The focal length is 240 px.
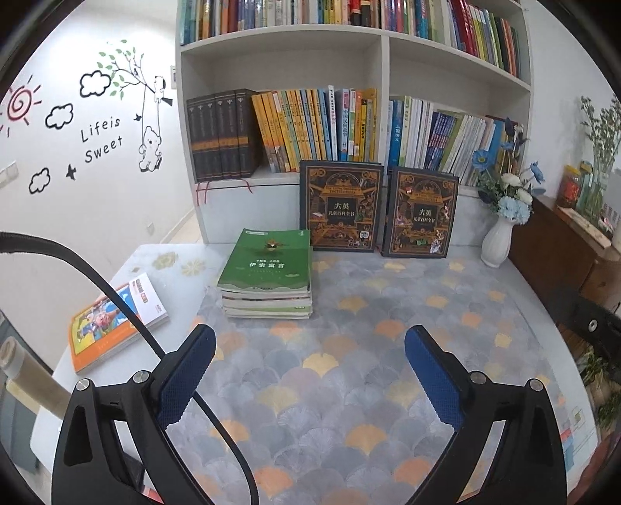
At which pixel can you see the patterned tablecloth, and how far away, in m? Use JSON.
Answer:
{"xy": [349, 369], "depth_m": 0.348}

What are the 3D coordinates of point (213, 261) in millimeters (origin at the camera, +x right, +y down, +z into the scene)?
(-247, 6, 593)

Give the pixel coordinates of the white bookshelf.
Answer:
(384,51)

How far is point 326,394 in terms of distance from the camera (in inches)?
12.36

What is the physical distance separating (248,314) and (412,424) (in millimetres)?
337

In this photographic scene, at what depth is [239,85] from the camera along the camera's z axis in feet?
1.87

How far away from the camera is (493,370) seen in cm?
30.3

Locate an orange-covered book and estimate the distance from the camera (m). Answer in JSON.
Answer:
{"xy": [117, 323], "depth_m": 0.380}

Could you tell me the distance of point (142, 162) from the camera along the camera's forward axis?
148.1 cm

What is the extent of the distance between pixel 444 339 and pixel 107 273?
188.7 centimetres

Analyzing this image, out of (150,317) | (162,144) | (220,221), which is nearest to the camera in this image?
(150,317)

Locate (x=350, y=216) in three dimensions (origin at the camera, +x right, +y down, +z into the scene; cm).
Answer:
(10.5, -10.4, 57.3)

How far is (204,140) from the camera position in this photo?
505 millimetres

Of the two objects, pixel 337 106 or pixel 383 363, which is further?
pixel 337 106

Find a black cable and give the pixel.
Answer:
(117,303)

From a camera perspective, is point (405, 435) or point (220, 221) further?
point (220, 221)

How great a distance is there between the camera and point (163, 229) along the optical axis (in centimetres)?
194.3

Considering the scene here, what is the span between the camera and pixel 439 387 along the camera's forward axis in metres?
0.07

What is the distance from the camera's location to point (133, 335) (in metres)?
0.37

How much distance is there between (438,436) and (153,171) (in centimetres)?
231.6

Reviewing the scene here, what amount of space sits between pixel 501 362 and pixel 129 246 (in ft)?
7.03
